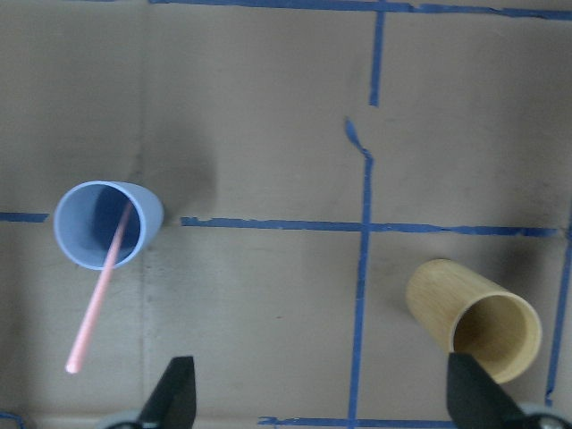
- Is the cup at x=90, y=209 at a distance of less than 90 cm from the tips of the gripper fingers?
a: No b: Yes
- b
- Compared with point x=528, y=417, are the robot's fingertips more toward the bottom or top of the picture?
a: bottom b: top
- b
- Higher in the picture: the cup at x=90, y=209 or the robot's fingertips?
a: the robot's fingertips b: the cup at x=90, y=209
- b
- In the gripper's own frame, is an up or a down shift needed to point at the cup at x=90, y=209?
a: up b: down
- a
